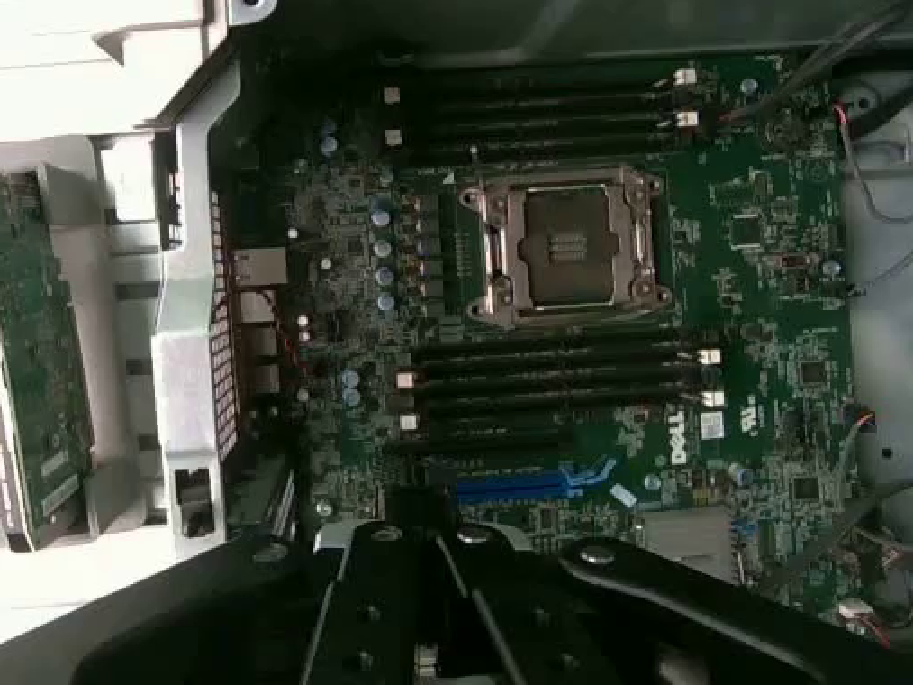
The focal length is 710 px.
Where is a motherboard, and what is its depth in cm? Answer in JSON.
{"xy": [560, 301], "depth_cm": 35.2}
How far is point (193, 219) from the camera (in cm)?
21.9
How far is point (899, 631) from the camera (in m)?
0.357
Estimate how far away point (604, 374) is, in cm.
35.3
